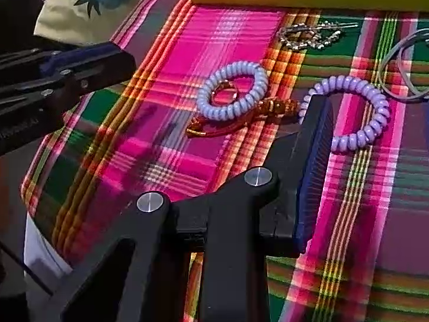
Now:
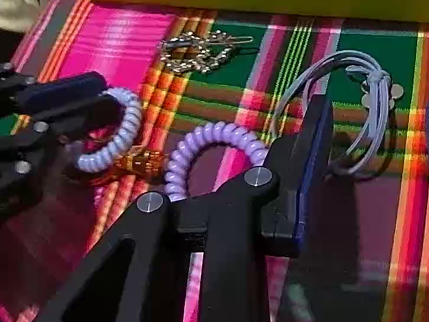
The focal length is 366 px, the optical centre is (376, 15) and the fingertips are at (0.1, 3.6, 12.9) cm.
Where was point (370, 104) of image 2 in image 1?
out of view
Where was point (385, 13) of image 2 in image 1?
out of view
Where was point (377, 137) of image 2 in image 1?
out of view
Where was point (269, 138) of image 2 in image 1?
[377, 84]
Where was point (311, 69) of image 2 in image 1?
[401, 42]
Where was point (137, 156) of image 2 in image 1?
[272, 103]
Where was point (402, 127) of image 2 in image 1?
out of view
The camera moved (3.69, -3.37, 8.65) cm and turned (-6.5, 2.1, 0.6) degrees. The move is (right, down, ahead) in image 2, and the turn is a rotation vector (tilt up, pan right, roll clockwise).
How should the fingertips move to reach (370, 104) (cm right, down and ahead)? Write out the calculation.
Same point in image 1: out of view, so can't triangulate
Depth: about 13.8 cm
Right of the camera: about -0.3 cm
Down from the camera: about 3.5 cm
From the fingertips = (right, down, depth) - fingertips = (-0.3, 3.5, 13.8) - (0.1, 3.6, 12.9) = (-0.4, -0.1, 0.9) cm
Is that point where the fingertips would close? maybe
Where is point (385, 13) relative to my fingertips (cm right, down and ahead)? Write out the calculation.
Same point in image 1: out of view, so can't triangulate
Depth: about 16.7 cm
Right of the camera = (x - centre x) * depth / focal length = (385 - 376) * 16.7 / 366 = 0.4 cm
Down from the camera = (y - centre y) * depth / focal length = (13 - 15) * 16.7 / 366 = -0.1 cm
From the fingertips = (right, down, depth) - fingertips = (0.4, -0.1, 16.7) - (0.1, 3.6, 12.9) = (0.3, -3.7, 3.8) cm
Is that point where the fingertips would close? no
